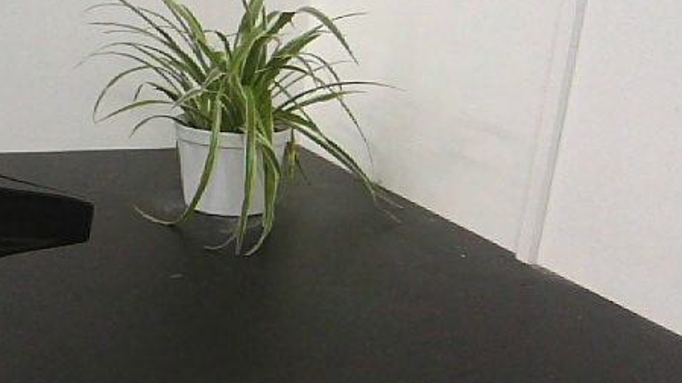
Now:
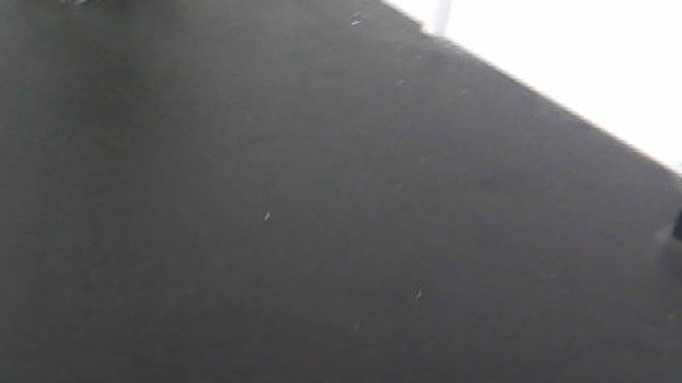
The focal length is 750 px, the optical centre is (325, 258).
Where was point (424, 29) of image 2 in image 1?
[517, 259]
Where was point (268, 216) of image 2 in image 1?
out of view
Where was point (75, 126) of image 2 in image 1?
[316, 376]
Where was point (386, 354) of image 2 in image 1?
out of view
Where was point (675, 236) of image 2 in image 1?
out of view
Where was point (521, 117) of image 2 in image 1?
[629, 337]
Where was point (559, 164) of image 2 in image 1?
[679, 379]
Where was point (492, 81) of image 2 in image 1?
[592, 304]
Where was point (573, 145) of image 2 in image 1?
out of view
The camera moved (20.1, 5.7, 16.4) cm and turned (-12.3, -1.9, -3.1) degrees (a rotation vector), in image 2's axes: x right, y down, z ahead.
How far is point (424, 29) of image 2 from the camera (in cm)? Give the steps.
Same point in image 1: (517, 259)
Lens distortion: small
Without the rotation = (517, 259) rotated by (12.3, 1.9, 3.1) degrees = (552, 106)
Disparity in x = 552 - 424 = 128 px
Pixels from centre = 552 - 325 = 227 px
Depth = (focal length · move right - pixels from centre · move ahead) / disparity = (750 · 20.1 - 227 · 16.4) / 128 = (15075 - 3722.8) / 128 = 11352.2 / 128 = 88.7 cm
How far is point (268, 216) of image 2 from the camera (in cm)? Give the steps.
Same point in image 1: out of view, so can't triangulate
Depth by eye ≈ 49.5 cm
